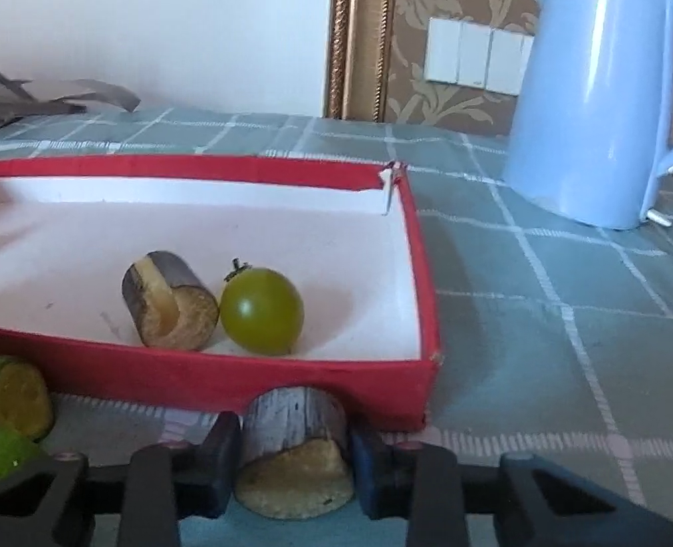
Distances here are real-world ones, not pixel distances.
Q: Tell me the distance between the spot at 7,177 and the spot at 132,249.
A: Approximately 6.1 inches
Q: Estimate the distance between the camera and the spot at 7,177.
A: Approximately 12.5 inches
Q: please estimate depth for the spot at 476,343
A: Approximately 9.1 inches
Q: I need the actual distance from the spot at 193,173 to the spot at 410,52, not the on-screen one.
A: Approximately 17.3 inches
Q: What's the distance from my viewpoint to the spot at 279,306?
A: Approximately 7.6 inches
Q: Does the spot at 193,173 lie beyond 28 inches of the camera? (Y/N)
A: N
